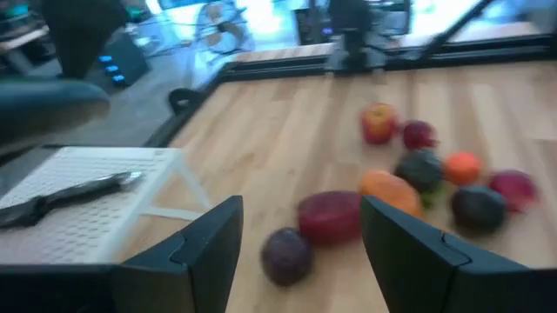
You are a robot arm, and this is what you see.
Scanning the photo from left to right, which object comes up first: the dark purple fruit seen at (479, 204) or the red apple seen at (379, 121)? Answer: the red apple
Which side of the red apple is the midpoint between the red apple and the dark purple fruit seen at (479, 204), right or left? Answer: right
Does the red apple fail to be nearer the camera than the dark purple fruit seen at (479, 204)? Answer: yes
Which has less clearance from the photo's top edge, the dark red fruit seen at (419, 131) or the dark purple fruit seen at (479, 204)? Answer: the dark red fruit
Which wording, farther from or closer to, turns 'the dark purple fruit seen at (479, 204) is ___ the lens than the red apple' into an incorrect statement? Answer: farther from
